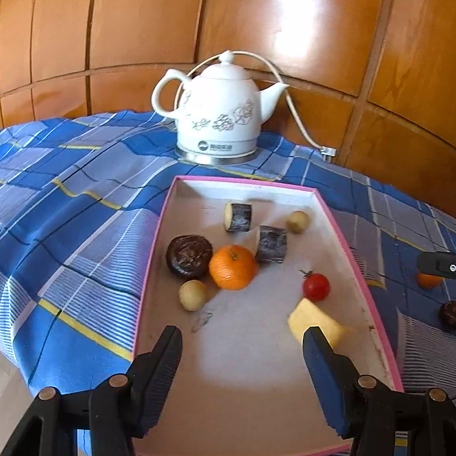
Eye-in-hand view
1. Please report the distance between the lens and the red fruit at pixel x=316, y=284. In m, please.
0.217m
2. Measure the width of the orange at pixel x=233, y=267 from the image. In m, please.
0.038m
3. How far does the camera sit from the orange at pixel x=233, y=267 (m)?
0.204m
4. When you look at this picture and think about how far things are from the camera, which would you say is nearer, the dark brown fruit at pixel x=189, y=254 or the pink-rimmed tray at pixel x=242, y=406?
The pink-rimmed tray
